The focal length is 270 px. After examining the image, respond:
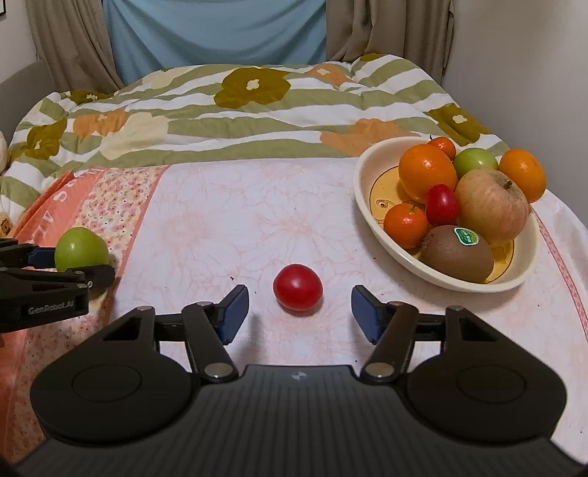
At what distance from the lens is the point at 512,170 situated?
200 mm

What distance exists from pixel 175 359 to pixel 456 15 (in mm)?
1560

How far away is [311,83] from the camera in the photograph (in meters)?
0.766

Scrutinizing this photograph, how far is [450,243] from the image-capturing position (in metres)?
0.174

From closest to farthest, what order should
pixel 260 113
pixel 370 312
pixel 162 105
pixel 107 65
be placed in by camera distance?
pixel 370 312 → pixel 260 113 → pixel 162 105 → pixel 107 65

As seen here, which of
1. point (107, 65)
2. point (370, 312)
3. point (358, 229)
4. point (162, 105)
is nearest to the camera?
point (370, 312)

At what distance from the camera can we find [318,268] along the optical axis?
0.698ft

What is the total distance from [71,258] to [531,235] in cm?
41.2

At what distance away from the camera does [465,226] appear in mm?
199

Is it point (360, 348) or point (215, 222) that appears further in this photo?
point (215, 222)

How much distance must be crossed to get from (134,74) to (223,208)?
58.76 inches

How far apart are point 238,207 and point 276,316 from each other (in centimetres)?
11.5

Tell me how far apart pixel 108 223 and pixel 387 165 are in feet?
1.012

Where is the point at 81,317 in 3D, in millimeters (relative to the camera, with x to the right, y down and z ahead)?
(-188, 80, 172)

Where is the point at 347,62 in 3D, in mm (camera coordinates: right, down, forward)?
(228, -754, 1095)

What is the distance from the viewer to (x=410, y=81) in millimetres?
874

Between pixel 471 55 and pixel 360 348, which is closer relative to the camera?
pixel 360 348

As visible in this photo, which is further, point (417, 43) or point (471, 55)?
point (417, 43)

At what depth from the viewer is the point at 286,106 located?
738 mm

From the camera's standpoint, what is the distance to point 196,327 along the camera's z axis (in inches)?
3.08

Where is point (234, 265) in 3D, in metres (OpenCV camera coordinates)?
(-0.050, 0.032, 0.215)

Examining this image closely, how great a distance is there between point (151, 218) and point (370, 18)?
3.744 ft

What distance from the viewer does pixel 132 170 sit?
30.9 cm
